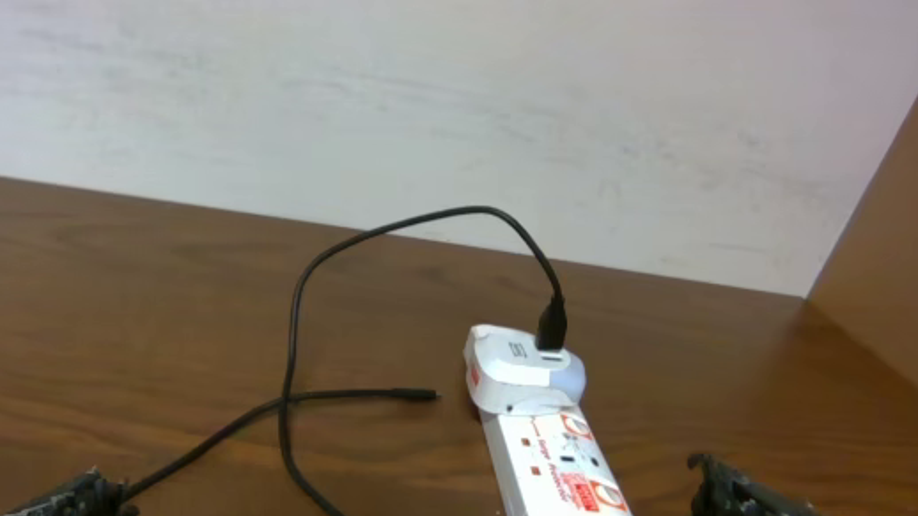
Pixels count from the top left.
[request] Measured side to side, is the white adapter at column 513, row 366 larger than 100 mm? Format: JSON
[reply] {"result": false}
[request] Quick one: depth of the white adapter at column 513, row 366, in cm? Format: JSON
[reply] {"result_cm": 34.5}
